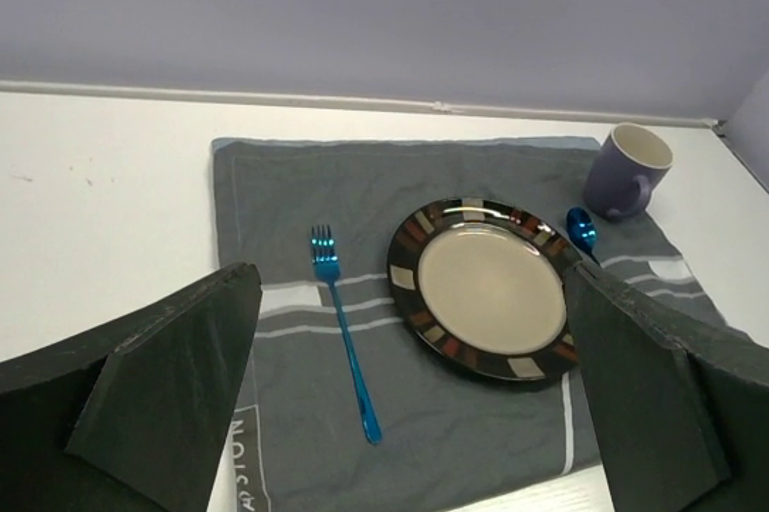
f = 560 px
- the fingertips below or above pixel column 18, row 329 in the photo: Above
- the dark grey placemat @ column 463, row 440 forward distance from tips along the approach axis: 5.5cm
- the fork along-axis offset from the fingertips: 21.7cm
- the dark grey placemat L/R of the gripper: Right
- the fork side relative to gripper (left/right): Left
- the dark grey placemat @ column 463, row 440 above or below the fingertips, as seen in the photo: Below
